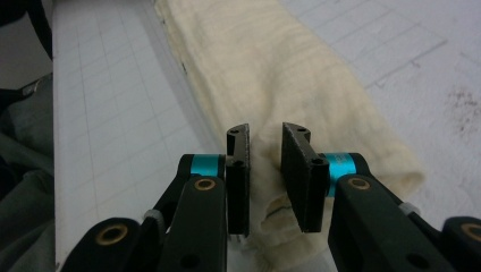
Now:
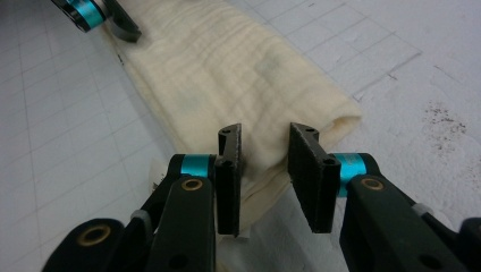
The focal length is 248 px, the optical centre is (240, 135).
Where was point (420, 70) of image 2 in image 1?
[444, 58]
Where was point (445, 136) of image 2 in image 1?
[467, 118]
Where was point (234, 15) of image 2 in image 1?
[264, 12]
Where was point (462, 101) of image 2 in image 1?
out of view
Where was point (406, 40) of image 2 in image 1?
[432, 29]
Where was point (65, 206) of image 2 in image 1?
[116, 176]
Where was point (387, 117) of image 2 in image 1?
[409, 101]
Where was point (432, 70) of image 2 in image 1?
[458, 57]
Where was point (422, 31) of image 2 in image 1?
[449, 20]
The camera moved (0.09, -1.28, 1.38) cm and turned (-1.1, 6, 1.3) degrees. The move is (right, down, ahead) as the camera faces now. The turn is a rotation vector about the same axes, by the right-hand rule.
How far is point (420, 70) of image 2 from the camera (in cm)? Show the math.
Match in image 1: (444, 58)
Lens distortion: small
Corrected for the turn = (444, 58) rotated by (1.1, -6, -1.3) degrees = (403, 55)
Shift in x = 403 - 420 = -17 px
Pixels from centre = 403 - 240 = 163 px
Depth = (focal length * move right - pixels from centre * move ahead) / shift = (248 * 0.09 - 163 * 1.38) / (-17) = (22.32 - 224.94) / (-17) = -202.62 / (-17) = 11.9 cm
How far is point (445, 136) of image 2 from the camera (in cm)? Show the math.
Match in image 1: (467, 118)
Lens distortion: small
Corrected for the turn = (467, 118) rotated by (1.1, -6, -1.3) degrees = (423, 110)
Shift in y = 110 - 136 = -26 px
Pixels from centre = 110 - 135 = -25 px
Depth = (focal length * move down - pixels from centre * move ahead) / shift = (248 * (-1.28) - (-25) * 1.38) / (-26) = (-317.44 - (-34.5)) / (-26) = -282.94 / (-26) = 10.9 cm
